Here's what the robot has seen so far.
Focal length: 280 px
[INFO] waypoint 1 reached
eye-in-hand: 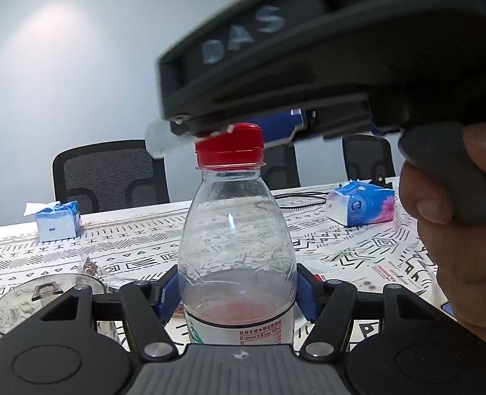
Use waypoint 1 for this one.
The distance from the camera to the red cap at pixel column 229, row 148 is 116 millimetres.
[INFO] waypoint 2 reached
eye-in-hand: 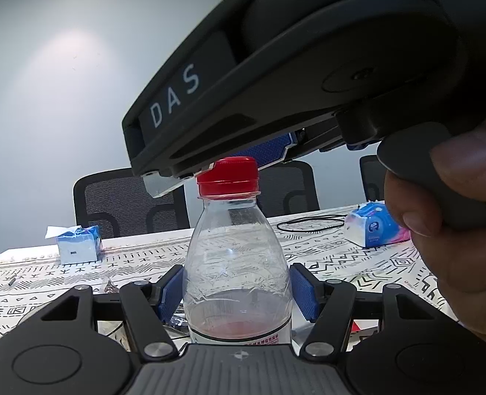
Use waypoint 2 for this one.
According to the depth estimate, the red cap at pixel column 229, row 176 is 133 millimetres from the camera.
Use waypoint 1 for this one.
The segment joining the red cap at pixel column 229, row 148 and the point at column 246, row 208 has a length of 27 millimetres.
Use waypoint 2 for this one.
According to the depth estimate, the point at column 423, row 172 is 70 millimetres from the camera.
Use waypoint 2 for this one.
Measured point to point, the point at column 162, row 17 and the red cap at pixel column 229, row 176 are 1784 millimetres apart.
